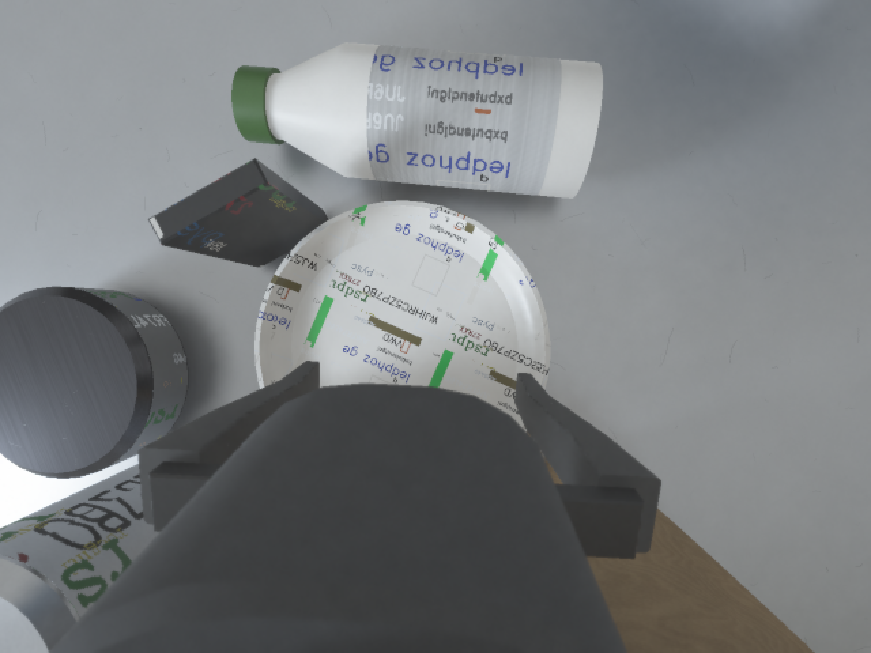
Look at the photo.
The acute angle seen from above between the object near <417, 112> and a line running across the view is 6 deg.
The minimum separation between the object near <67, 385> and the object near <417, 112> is 9.2cm.
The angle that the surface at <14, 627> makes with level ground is 0 deg.
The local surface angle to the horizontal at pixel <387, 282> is 0 deg.
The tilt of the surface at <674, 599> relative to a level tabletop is 89 deg.
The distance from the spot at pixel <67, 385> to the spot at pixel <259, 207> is 12.3cm.
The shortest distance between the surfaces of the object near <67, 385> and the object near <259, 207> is 5.1cm.
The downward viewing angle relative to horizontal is 87 deg.
